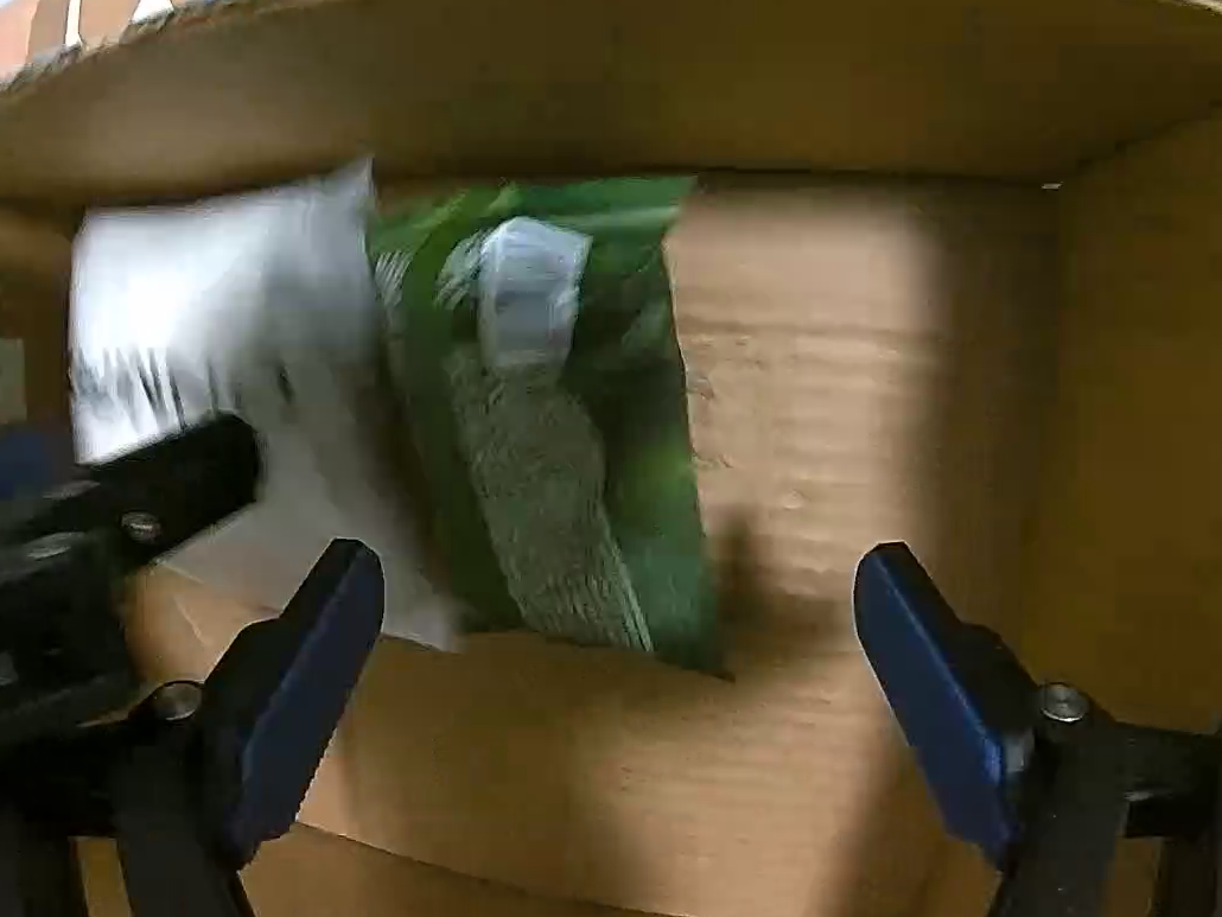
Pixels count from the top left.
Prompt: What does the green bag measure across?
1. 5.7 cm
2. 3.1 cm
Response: 1

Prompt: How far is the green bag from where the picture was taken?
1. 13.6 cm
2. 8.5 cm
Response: 1

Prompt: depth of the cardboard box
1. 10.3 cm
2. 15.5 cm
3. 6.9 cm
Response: 2

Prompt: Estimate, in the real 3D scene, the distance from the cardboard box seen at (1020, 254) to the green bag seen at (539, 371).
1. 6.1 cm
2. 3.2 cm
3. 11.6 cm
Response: 3

